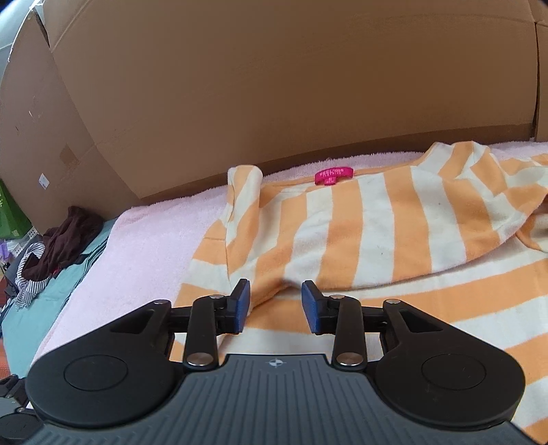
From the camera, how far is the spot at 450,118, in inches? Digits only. 8.8
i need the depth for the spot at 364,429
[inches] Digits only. 1.4
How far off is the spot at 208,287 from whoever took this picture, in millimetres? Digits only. 189
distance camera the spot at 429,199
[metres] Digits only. 0.163
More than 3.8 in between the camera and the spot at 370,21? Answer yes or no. yes
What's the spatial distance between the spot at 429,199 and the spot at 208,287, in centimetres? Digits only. 18.2
